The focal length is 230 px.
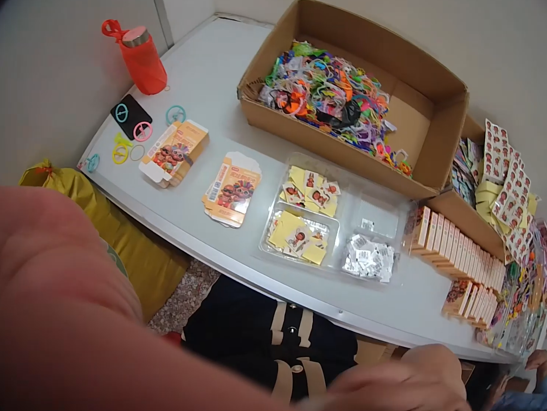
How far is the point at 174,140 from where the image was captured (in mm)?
419

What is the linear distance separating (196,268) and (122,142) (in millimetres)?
743

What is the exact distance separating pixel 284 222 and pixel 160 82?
1.554ft

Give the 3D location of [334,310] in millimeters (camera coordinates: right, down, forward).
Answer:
(125, 218, 422)

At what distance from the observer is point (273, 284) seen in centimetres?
42.8

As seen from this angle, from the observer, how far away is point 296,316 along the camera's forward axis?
15.69 inches

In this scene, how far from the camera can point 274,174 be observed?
46.6 cm

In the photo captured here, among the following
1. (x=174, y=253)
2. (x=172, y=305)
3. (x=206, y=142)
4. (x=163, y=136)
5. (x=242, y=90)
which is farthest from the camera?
(x=172, y=305)

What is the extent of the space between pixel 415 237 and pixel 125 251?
797 mm

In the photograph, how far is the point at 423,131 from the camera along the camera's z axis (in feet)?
1.592

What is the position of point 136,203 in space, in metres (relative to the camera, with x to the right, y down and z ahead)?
(-0.319, -0.005, 0.460)

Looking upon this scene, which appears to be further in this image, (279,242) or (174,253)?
(174,253)

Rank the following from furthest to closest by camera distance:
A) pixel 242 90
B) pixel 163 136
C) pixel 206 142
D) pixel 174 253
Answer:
1. pixel 174 253
2. pixel 206 142
3. pixel 163 136
4. pixel 242 90

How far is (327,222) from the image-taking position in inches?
18.25

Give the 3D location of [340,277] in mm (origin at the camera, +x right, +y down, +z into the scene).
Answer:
(133, 144, 422)

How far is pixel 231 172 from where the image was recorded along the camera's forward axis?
462 millimetres

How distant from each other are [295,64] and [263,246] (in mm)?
396

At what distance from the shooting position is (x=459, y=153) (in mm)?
463

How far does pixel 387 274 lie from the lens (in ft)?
1.410

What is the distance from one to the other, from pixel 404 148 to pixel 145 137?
0.635 metres

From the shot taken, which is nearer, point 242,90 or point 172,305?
point 242,90

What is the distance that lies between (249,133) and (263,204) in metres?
0.163
